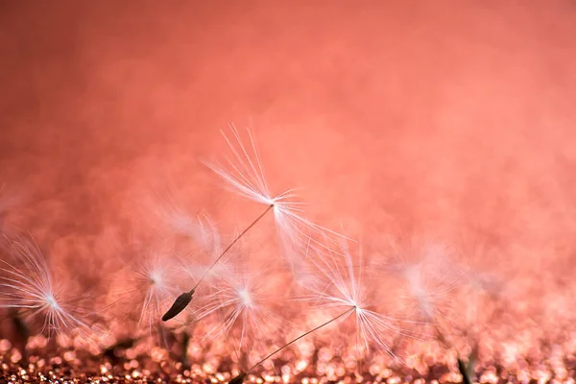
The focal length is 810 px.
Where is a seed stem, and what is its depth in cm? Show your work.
Pixel: (300, 337)
Edge pixels: (244, 372), (355, 306)
Size in pixels = sqrt((355 - 244)^2 + (372 - 306)^2) = 129 px
Real size ≈ 1.0 cm
Depth = focal length * real size / size in pixels = 810 * 1.0 / 129 = 6.3 cm
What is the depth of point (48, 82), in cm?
8.4
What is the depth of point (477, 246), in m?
0.075
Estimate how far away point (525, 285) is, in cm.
7.2
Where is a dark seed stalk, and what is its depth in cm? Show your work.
Pixel: (189, 294)
Edge pixels: (163, 321), (270, 204)
Size in pixels = sqrt((270 - 163)^2 + (321 - 204)^2) = 159 px
Real size ≈ 1.1 cm
Depth = focal length * real size / size in pixels = 810 * 1.1 / 159 = 5.6 cm
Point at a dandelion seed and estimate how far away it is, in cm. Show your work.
Pixel: (259, 193)
Edge pixels: (222, 132), (315, 246)
Size in pixels = sqrt((315 - 222)^2 + (246 - 132)^2) = 147 px
Real size ≈ 1.2 cm
Depth = focal length * real size / size in pixels = 810 * 1.2 / 147 = 6.6 cm
